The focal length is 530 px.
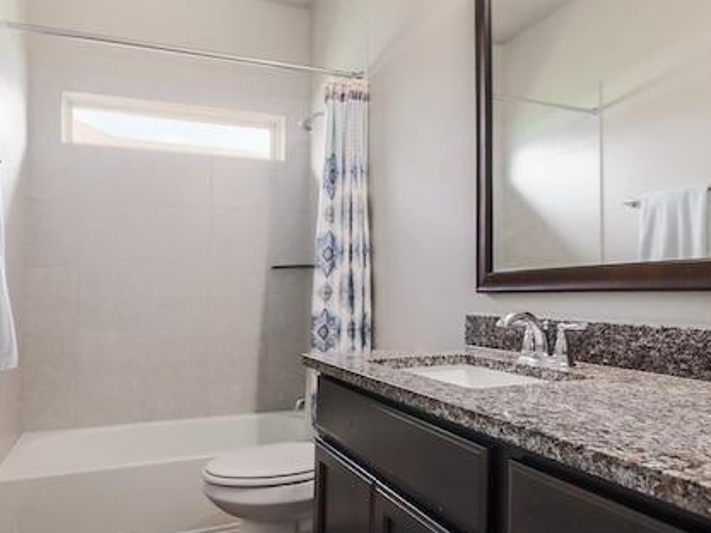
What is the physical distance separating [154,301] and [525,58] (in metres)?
2.11

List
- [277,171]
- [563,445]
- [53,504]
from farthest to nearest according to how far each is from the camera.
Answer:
[277,171], [53,504], [563,445]

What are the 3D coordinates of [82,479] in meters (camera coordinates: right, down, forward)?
(-1.08, 0.84, 2.03)

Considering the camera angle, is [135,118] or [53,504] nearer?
[53,504]

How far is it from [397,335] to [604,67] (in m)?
1.18

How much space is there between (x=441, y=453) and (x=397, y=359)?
49 centimetres

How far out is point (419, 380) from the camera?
3.49 feet

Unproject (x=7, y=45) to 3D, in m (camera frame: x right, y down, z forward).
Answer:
(-1.47, -0.93, 2.15)

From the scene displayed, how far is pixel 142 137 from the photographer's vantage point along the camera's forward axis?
9.30ft

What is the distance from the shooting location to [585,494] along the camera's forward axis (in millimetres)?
644

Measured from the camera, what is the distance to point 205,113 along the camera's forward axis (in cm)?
293

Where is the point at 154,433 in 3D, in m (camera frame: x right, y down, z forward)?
(-1.04, 0.86, 2.69)

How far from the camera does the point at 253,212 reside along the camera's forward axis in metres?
2.98

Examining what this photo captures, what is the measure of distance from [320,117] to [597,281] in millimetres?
1954

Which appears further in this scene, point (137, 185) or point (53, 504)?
point (137, 185)

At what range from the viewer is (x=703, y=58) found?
3.78 feet

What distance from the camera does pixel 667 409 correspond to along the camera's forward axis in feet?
2.71

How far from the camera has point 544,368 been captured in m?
1.26

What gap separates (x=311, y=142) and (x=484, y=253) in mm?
1693

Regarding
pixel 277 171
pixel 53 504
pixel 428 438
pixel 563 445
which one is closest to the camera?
pixel 563 445

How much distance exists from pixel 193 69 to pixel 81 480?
2104 mm

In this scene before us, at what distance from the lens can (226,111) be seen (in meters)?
2.95

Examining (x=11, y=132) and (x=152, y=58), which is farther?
(x=152, y=58)
